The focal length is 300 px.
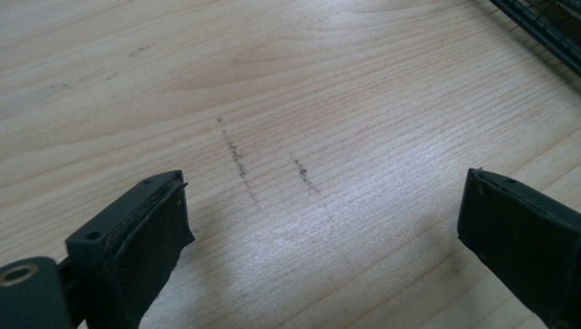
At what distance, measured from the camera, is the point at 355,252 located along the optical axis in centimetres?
10.4

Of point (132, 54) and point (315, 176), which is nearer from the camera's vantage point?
point (315, 176)

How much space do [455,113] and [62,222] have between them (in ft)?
0.531

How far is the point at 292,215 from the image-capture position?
11.0 centimetres

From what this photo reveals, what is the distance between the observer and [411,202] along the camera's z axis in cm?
11.0

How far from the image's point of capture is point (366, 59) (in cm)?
13.7

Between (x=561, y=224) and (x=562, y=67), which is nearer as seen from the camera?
(x=561, y=224)

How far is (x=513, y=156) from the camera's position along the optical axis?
0.377 feet

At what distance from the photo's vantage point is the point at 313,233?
107 millimetres

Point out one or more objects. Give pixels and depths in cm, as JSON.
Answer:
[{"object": "basket", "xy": [541, 26], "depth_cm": 12.9}]

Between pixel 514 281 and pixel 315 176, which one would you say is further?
pixel 315 176

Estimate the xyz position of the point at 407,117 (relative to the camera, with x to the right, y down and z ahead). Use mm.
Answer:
(49, -20, 124)

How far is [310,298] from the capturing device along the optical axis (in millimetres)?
99

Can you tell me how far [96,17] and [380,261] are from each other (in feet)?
0.591

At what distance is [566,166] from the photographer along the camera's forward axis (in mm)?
113

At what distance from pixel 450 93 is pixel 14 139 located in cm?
18.8

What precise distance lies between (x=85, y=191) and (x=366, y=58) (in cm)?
13.2

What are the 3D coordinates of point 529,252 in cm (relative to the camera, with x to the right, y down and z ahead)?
(5.5, 2.0, 6.8)
